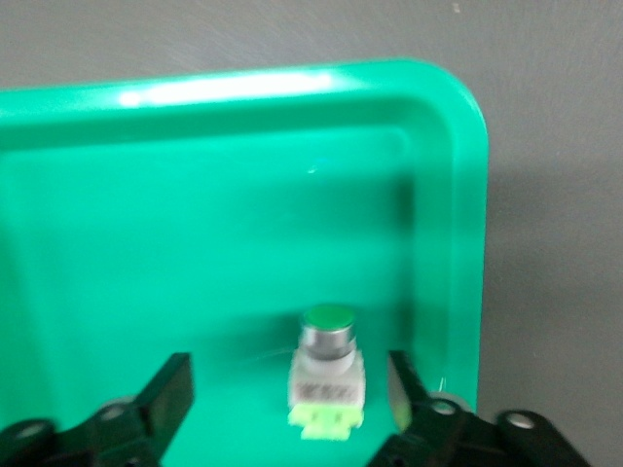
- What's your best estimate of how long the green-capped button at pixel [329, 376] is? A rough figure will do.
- I'd say 68 mm.
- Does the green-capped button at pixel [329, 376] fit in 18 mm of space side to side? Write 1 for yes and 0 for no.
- 0
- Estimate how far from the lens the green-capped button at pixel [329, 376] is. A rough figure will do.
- The green-capped button at pixel [329, 376] sits about 187 mm away.
